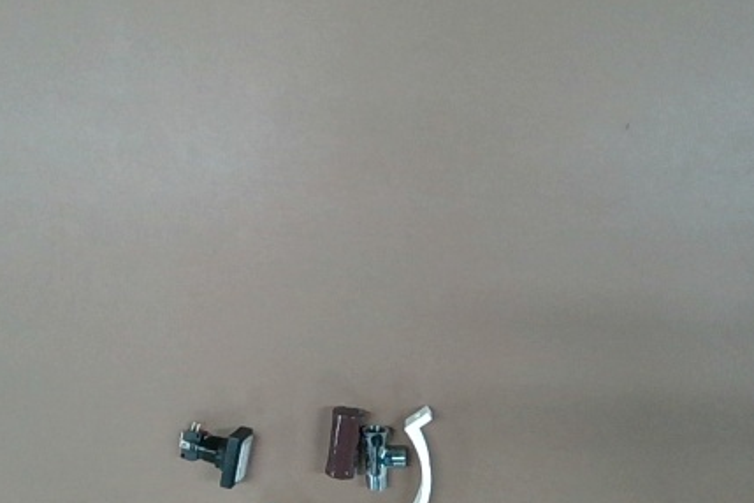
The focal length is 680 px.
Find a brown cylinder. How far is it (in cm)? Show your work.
Position in the image: (348, 415)
Edge pixels: (336, 477), (350, 406)
Apparent span = sqrt((350 - 336)**2 + (477 - 406)**2) = 72 px
Real span ~ 6.5 cm
Depth = focal length * real span / apparent span = 680 * 6.5 / 72 = 61.4 cm
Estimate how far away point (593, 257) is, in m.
0.61
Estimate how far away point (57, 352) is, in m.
0.65
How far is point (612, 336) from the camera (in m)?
0.61
